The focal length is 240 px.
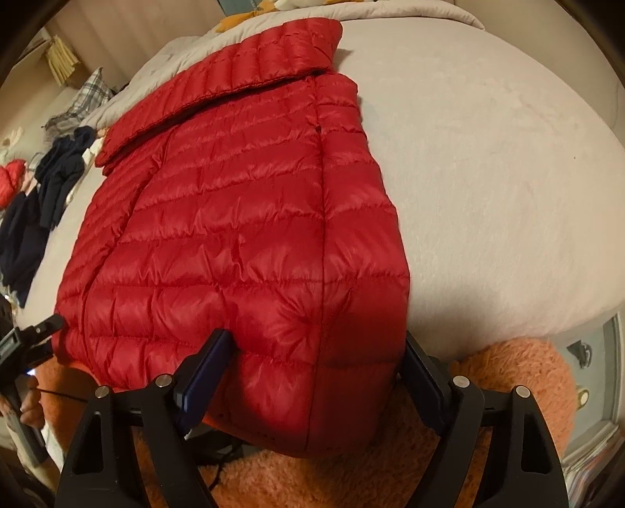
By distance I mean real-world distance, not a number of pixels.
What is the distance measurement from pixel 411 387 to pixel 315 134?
0.158m

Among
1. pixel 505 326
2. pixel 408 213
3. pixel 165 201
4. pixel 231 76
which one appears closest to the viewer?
pixel 505 326

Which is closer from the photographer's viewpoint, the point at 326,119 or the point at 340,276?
the point at 340,276

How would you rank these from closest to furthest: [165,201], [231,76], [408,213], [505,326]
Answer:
[505,326] → [408,213] → [165,201] → [231,76]

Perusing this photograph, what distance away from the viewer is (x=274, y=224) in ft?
0.393

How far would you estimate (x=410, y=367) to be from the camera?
0.087 m

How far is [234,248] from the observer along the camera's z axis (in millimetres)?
119

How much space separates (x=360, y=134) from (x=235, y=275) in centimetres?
12.0

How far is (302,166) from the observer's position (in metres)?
0.136

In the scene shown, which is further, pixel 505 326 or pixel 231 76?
pixel 231 76

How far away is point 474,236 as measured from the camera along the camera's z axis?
11.4 centimetres

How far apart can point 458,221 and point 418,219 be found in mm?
25

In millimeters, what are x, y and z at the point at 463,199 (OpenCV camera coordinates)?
(93, -43, 123)

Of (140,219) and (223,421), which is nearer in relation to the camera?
(223,421)

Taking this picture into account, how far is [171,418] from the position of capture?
0.053 m

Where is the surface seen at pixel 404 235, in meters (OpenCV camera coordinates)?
(0.051, -0.019, 0.126)

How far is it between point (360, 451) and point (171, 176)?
0.231 meters

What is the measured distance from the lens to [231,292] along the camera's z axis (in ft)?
0.359

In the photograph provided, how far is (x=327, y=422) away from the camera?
86mm

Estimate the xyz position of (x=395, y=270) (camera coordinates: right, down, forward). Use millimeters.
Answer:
(36, 0, 102)

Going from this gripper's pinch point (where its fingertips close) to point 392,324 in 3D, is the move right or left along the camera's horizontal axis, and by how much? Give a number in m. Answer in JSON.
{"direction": "right", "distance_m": 0.032}

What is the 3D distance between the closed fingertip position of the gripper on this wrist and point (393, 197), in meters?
0.093

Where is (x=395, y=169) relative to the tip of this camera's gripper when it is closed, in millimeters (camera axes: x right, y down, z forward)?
(53, -102, 14)

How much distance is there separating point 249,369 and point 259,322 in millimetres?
22

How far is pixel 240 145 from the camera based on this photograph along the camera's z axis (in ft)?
0.532

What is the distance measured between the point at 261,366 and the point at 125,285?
109 millimetres

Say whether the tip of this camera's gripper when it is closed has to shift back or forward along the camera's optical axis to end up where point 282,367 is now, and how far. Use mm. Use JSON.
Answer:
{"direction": "back", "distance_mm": 36}
